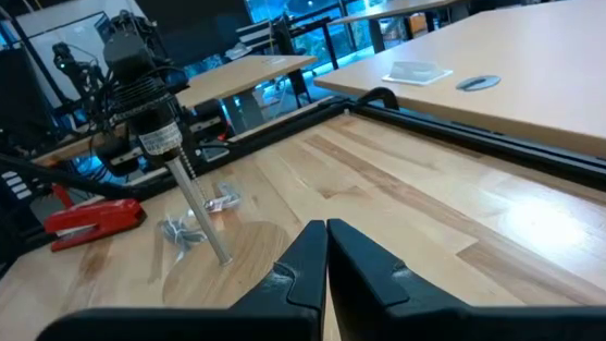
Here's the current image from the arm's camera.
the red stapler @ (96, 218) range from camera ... 0.60 metres
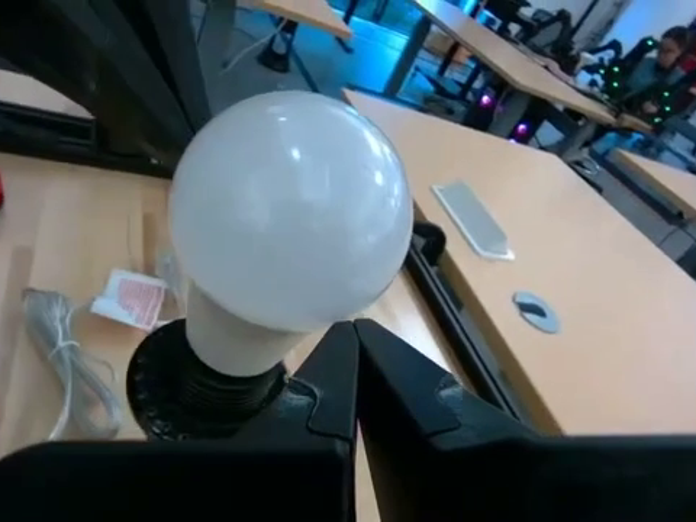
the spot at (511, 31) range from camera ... 3.62 metres
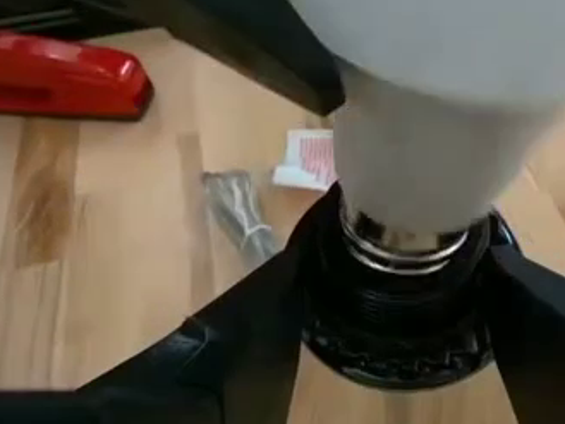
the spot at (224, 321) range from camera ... 0.08 metres
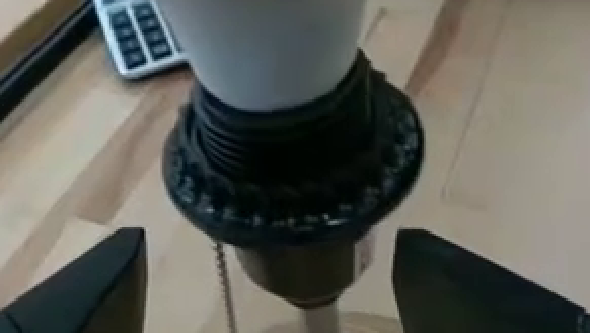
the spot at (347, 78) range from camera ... 0.12 metres
